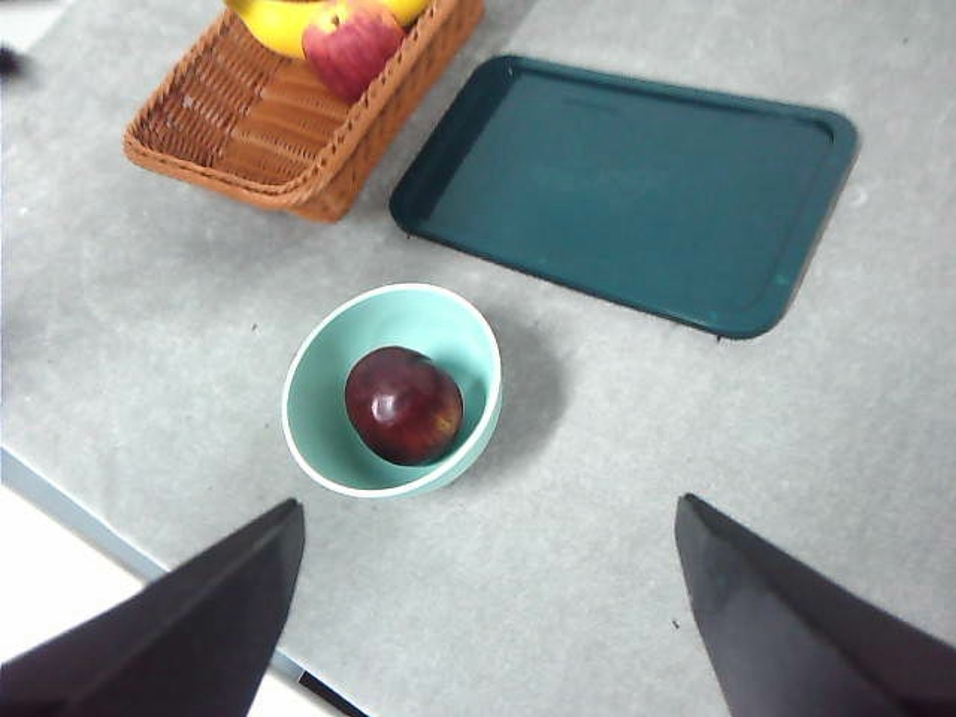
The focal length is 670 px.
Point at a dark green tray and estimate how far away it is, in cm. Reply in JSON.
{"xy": [628, 185], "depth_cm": 42.7}
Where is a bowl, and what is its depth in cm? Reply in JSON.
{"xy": [321, 360], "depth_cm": 38.9}
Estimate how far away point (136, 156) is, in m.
0.484
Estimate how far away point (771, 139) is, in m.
0.413
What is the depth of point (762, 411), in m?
0.346
